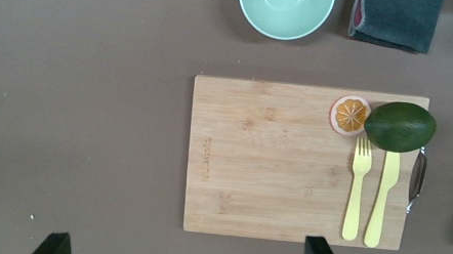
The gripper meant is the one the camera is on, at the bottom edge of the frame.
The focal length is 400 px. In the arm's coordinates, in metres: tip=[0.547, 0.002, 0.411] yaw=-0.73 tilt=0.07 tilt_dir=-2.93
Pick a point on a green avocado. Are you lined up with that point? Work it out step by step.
Green avocado: pixel (398, 127)
Where the gripper would land: (219, 94)
Offset right in the image ≈ 0.227 m
Offset up in the image ≈ -0.036 m
Image right, in the arm's axes = (cos(yaw), sin(yaw)) = (cos(-0.73), sin(-0.73)) = (0.745, -0.667)
Image up, in the arm's axes = (-sin(yaw), cos(yaw)) = (0.667, 0.745)
Move = offset right · image right + offset up · image up = 0.227 · (0.745, -0.667) + (-0.036) · (0.667, 0.745) = (0.145, -0.178) m
Target = tip + move = (0.547, 0.002) + (0.145, -0.178) = (0.692, -0.176) m
Distance to move = √(0.145² + (-0.178)²) = 0.230 m
Lined up (within 0.02 m)? 0.230 ≥ 0.02, so no
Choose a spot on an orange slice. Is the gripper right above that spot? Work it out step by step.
Orange slice: pixel (348, 115)
Where the gripper would land: (219, 94)
Offset right in the image ≈ 0.180 m
Offset up in the image ≈ -0.031 m
Image right, in the arm's axes = (cos(yaw), sin(yaw)) = (cos(-0.73), sin(-0.73)) = (0.745, -0.667)
Image up, in the arm's axes = (-sin(yaw), cos(yaw)) = (0.667, 0.745)
Move = offset right · image right + offset up · image up = 0.180 · (0.745, -0.667) + (-0.031) · (0.667, 0.745) = (0.113, -0.143) m
Target = tip + move = (0.547, 0.002) + (0.113, -0.143) = (0.660, -0.141) m
Distance to move = √(0.113² + (-0.143)²) = 0.182 m
Lined up (within 0.02 m)? 0.182 ≥ 0.02, so no
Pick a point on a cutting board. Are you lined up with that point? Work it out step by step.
Cutting board: pixel (271, 165)
Where the gripper would land: (219, 94)
Offset right in the image ≈ 0.074 m
Offset up in the image ≈ -0.105 m
Image right, in the arm's axes = (cos(yaw), sin(yaw)) = (cos(-0.73), sin(-0.73)) = (0.745, -0.667)
Image up, in the arm's axes = (-sin(yaw), cos(yaw)) = (0.667, 0.745)
Move = offset right · image right + offset up · image up = 0.074 · (0.745, -0.667) + (-0.105) · (0.667, 0.745) = (-0.015, -0.128) m
Target = tip + move = (0.547, 0.002) + (-0.015, -0.128) = (0.532, -0.126) m
Distance to move = √((-0.015)² + (-0.128)²) = 0.129 m
Lined up (within 0.02 m)? 0.129 ≥ 0.02, so no
